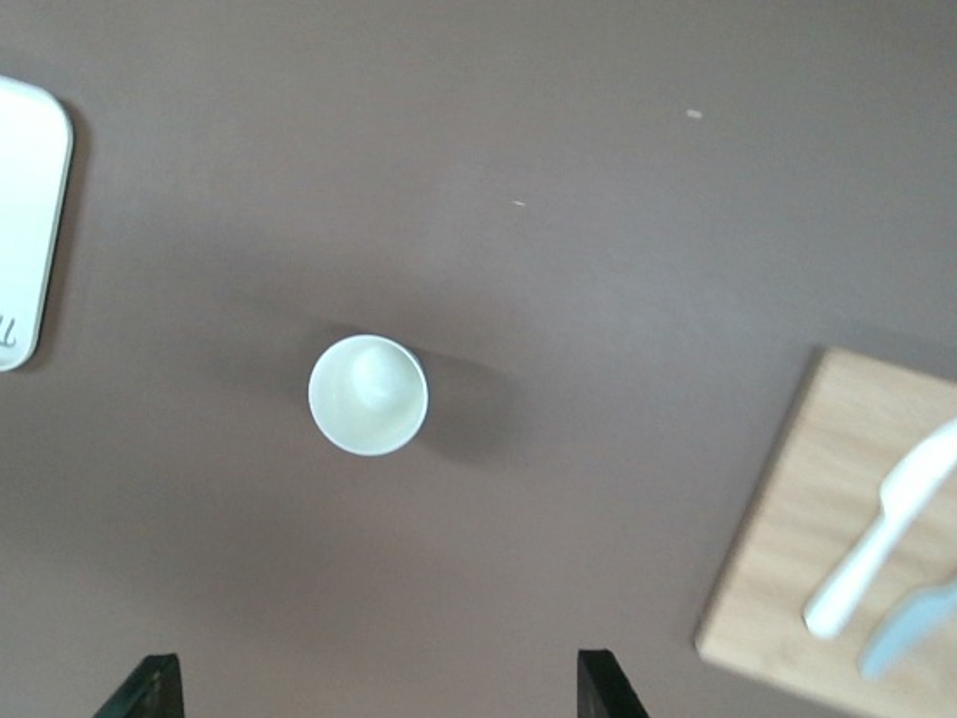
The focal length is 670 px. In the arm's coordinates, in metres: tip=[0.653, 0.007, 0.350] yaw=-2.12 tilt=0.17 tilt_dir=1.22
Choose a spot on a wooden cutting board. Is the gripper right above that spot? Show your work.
Wooden cutting board: at (801, 522)
Going straight down, the gripper lands at: (481, 430)
Offset right in the picture ≈ 0.224 m
Offset up in the picture ≈ -0.060 m
Picture right, in the arm's axes = (cos(yaw), sin(yaw)) = (cos(-2.12), sin(-2.12)) = (-0.522, -0.853)
Picture up, in the arm's axes = (-sin(yaw), cos(yaw)) = (0.853, -0.522)
Move = offset right × picture right + offset up × picture up = 0.224 × (-0.522, -0.853) + (-0.060) × (0.853, -0.522) = (-0.168, -0.160) m
Goal = tip + move = (0.653, 0.007) + (-0.168, -0.160) = (0.485, -0.153) m
Length of the move = √((-0.168)² + (-0.160)²) = 0.232 m
Lined up (within 0.02 m)? 0.232 ≥ 0.02, so no
